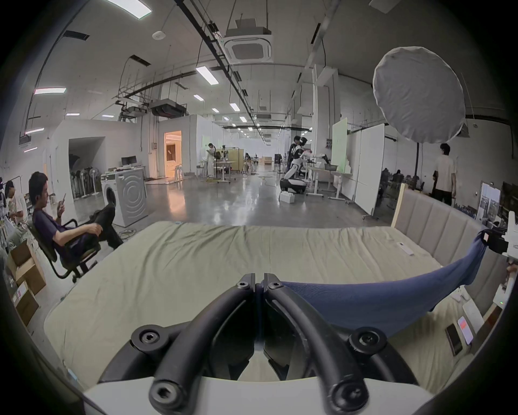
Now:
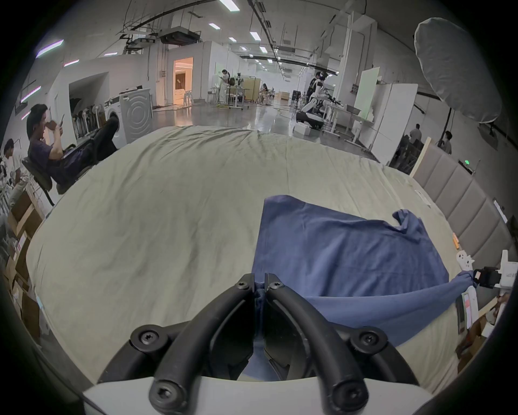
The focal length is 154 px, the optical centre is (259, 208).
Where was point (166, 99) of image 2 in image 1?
[159, 171]
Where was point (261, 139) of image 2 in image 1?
[247, 238]
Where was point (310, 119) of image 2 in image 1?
[293, 185]
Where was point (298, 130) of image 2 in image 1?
[283, 199]
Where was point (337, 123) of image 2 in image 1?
[319, 180]
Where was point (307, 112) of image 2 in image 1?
[290, 178]
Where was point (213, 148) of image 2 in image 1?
[207, 257]
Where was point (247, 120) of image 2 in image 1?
[235, 194]
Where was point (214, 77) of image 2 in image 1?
[202, 151]
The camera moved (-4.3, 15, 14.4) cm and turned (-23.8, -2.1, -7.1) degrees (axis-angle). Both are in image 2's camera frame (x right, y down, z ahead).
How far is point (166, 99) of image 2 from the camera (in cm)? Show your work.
Match in image 1: (159, 171)
Lens distortion: too large to triangulate
Estimated depth: about 482.6 cm
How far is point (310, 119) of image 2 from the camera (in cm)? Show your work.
Match in image 1: (293, 185)
Lens distortion: too large to triangulate
Estimated depth: about 313.7 cm
